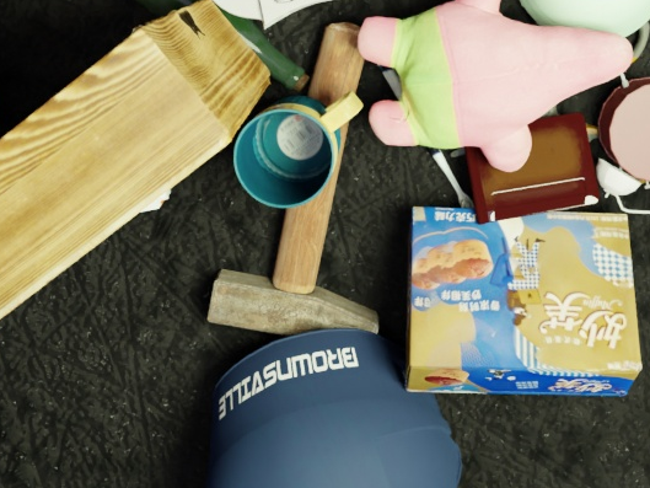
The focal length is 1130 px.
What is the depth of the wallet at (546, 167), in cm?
103.9
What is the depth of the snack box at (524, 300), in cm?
102.8
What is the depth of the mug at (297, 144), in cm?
97.2
